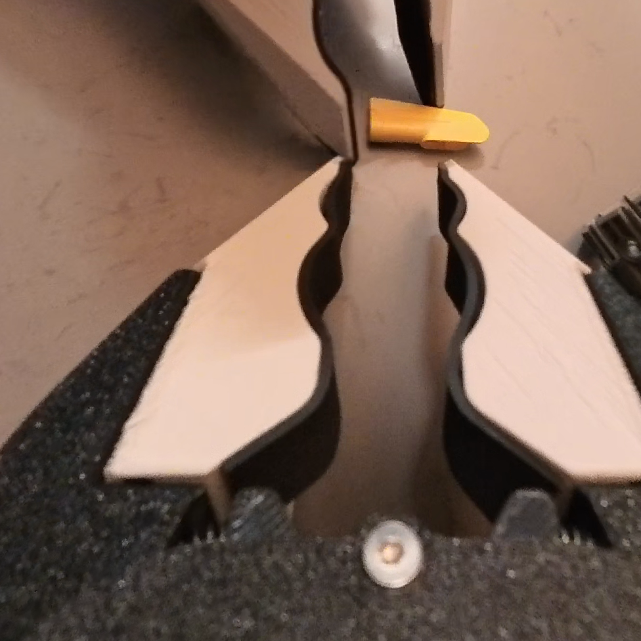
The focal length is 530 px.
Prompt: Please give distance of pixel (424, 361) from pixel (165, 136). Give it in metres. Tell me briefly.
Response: Pixel (424, 361) and pixel (165, 136) are 0.105 m apart.

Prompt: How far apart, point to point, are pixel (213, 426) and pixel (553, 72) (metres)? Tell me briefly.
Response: Taking depth into account, pixel (213, 426) and pixel (553, 72) are 0.167 m apart.

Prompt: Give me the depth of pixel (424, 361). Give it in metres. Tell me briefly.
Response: The depth of pixel (424, 361) is 0.156 m.

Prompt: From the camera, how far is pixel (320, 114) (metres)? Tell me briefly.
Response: Relative to the camera, pixel (320, 114) sits at a depth of 0.143 m.

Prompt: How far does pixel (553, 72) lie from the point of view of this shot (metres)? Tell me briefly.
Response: Pixel (553, 72) sits 0.167 m from the camera.

